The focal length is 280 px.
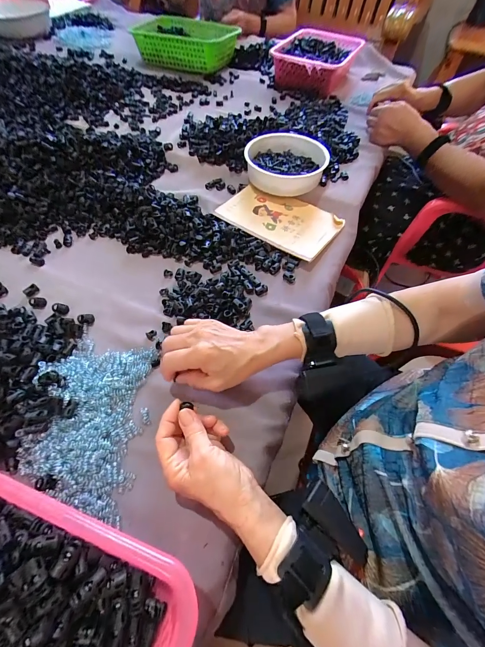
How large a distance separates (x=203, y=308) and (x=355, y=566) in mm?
329

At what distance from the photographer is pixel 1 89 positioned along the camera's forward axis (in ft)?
2.05

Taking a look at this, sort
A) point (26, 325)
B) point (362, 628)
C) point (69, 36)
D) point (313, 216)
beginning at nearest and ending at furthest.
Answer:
point (362, 628) → point (26, 325) → point (313, 216) → point (69, 36)

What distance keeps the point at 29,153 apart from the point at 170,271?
1.141 feet

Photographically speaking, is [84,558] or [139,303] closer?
[84,558]

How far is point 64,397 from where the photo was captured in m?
0.33

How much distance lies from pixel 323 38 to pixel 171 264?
106.2 cm

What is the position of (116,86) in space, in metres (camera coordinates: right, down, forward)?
(-0.330, -0.622, 0.771)

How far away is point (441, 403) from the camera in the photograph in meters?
0.25

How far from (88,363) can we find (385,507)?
0.37 m

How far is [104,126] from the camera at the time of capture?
69.7 centimetres

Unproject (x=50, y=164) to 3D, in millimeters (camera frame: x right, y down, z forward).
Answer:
(-352, -291, 537)

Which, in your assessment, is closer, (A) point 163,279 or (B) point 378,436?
(B) point 378,436

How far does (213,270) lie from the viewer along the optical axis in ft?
1.53

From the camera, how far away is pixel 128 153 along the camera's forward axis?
2.003 ft

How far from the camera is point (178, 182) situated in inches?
24.07

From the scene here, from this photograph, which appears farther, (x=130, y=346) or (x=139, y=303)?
(x=139, y=303)

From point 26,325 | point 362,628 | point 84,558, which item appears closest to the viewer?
point 362,628

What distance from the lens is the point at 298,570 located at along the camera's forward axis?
21.6 centimetres

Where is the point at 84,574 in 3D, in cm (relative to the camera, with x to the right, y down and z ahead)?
(-12.7, 20.3, 22.6)

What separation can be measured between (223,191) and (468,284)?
471 mm

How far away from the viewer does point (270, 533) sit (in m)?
0.23

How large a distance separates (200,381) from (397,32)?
2.37m
